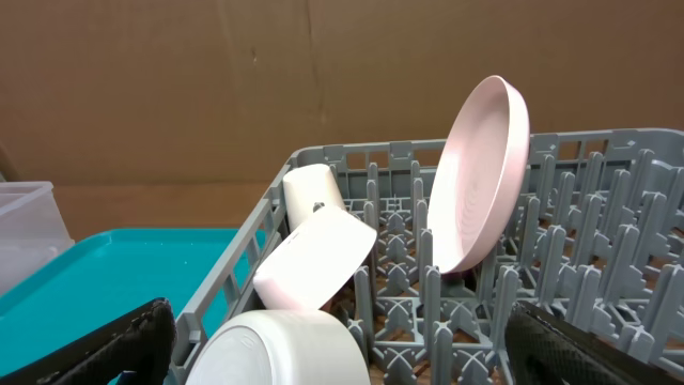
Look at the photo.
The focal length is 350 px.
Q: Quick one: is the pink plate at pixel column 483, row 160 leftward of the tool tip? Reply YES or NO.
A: NO
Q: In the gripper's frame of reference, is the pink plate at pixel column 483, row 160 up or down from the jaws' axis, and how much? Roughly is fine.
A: 4cm down
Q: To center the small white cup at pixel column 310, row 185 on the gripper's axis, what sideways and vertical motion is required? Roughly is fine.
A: 3cm to the left, then 8cm down
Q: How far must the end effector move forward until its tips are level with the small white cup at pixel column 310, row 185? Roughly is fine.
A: roughly 28cm
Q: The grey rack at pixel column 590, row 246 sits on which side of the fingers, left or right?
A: right
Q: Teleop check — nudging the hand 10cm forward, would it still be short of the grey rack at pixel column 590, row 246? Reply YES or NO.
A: YES
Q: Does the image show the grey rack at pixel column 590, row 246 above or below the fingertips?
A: above
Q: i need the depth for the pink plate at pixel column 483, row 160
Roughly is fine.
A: roughly 34cm
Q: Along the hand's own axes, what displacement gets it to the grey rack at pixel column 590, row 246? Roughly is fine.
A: 24cm to the right, then 12cm down, then 21cm forward
